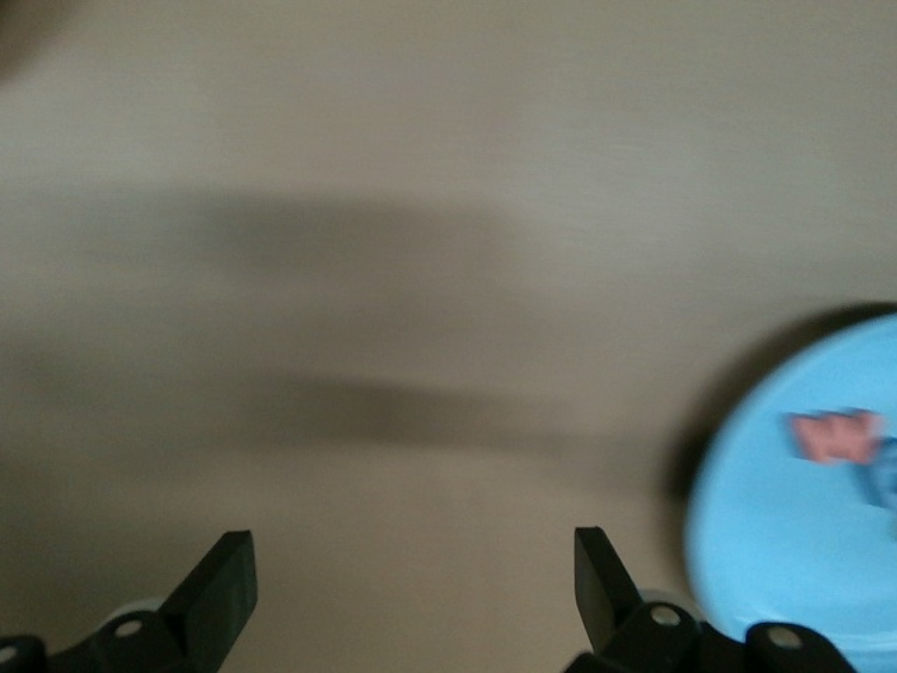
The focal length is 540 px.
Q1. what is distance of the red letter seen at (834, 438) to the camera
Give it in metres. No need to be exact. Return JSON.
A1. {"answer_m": 0.25}

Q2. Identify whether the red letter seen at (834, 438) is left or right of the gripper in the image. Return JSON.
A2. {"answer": "right"}

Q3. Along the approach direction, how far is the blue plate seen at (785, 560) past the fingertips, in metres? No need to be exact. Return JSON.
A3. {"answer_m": 0.10}

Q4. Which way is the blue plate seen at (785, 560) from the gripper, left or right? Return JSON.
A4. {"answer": "right"}

